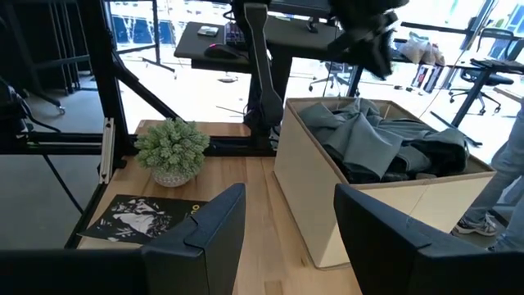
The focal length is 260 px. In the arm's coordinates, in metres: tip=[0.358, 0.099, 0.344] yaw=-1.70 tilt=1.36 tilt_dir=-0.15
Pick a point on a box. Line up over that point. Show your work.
Box: pixel (434, 200)
Spot straight below the gripper: below the image
Error right in the image ~ 0.298 m
Error up in the image ~ 0.245 m
Image right, in the arm's axes = (cos(yaw), sin(yaw)) = (cos(-1.70), sin(-1.70)) = (-0.129, -0.992)
Image up, in the arm's axes = (-sin(yaw), cos(yaw)) = (0.992, -0.129)
Move = error right * image right + error up * image up = 0.298 * (-0.129, -0.992) + 0.245 * (0.992, -0.129) = (0.205, -0.327) m
Target = tip + move = (0.358, 0.099) + (0.205, -0.327) = (0.563, -0.228) m
Length of the move = sqrt(0.205**2 + (-0.327)**2) = 0.386 m
Lined up before the move (within 0.02 m)? 0.386 >= 0.02, so no
